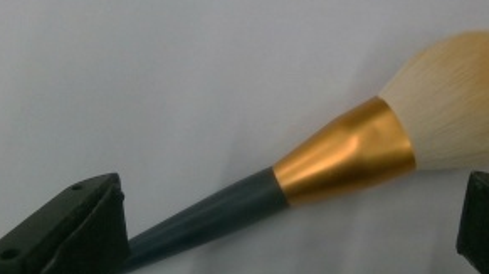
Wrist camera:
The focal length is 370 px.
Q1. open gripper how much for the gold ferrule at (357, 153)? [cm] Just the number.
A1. 2.5

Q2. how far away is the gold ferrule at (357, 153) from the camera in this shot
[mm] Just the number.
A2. 123

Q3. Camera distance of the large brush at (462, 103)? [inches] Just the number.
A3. 4.4

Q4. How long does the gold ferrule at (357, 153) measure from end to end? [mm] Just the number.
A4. 45

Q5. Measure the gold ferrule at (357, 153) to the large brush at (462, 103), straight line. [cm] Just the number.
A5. 3.5

